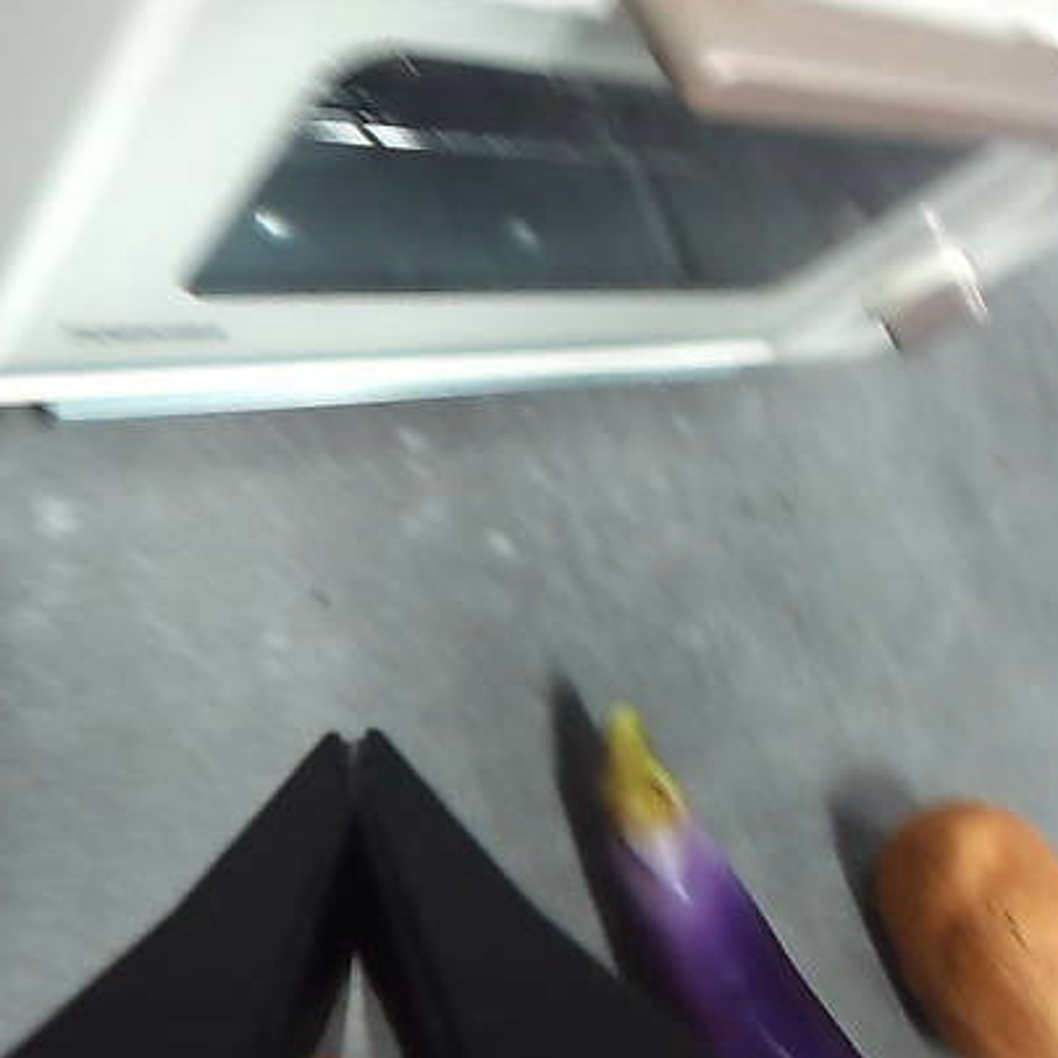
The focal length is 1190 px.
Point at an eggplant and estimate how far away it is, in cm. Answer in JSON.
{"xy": [704, 922], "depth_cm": 34.1}
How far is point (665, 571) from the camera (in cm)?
41.7
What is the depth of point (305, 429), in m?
0.370
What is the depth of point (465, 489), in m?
0.390
